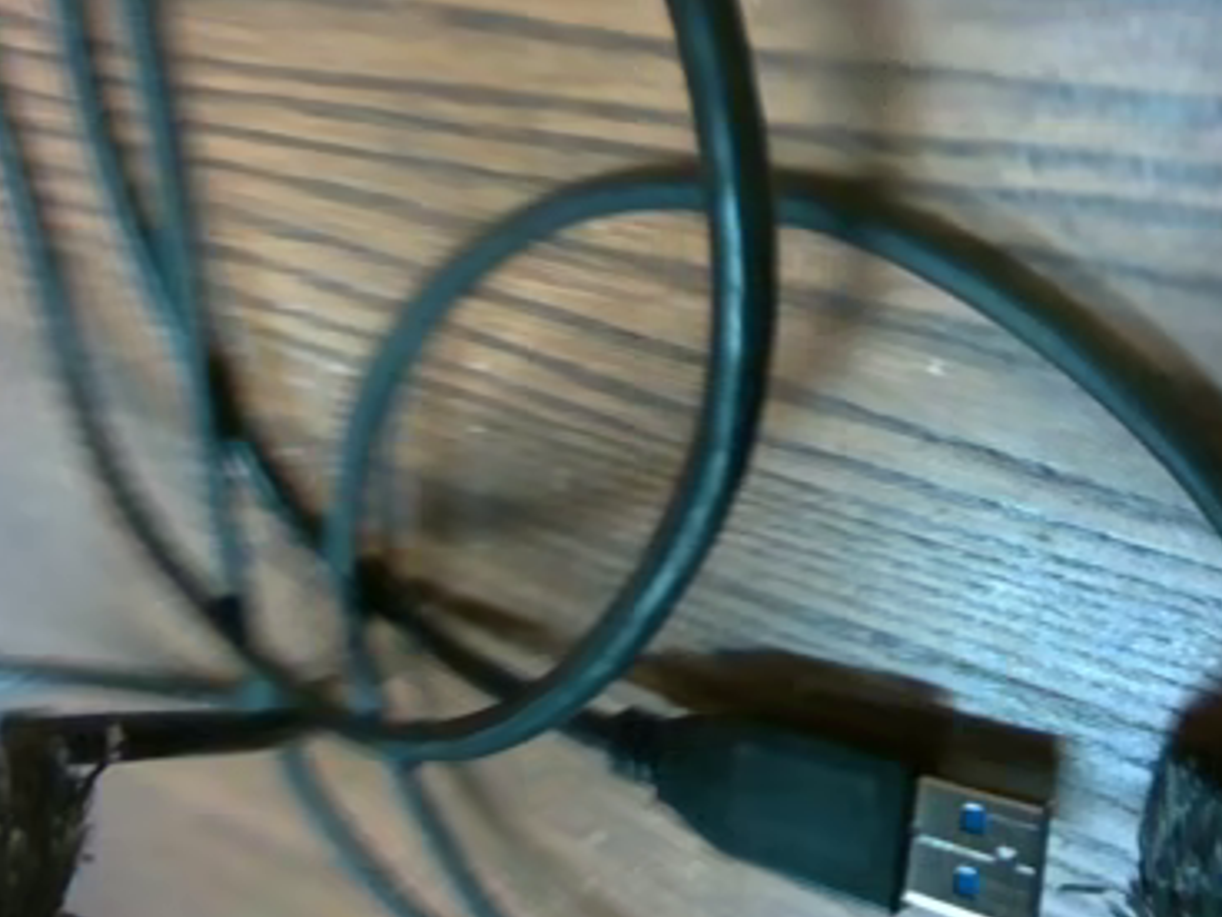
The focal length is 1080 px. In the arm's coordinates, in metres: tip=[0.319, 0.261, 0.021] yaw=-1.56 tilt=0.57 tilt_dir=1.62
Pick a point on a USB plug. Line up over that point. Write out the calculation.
USB plug: pixel (901, 818)
Where the gripper would land: (774, 615)
Offset right in the image ≈ 0.019 m
Offset up in the image ≈ -0.014 m
Image right, in the arm's axes = (cos(yaw), sin(yaw)) = (cos(-1.56), sin(-1.56)) = (0.011, -1.000)
Image up, in the arm's axes = (-sin(yaw), cos(yaw)) = (1.000, 0.011)
Move = offset right × image right + offset up × image up = 0.019 × (0.011, -1.000) + (-0.014) × (1.000, 0.011) = (-0.014, -0.019) m
Goal = tip + move = (0.319, 0.261) + (-0.014, -0.019) = (0.305, 0.242) m
Length of the move = √((-0.014)² + (-0.019)²) = 0.024 m
Lined up to begin with (within 0.02 m)? 0.024 ≥ 0.02, so no
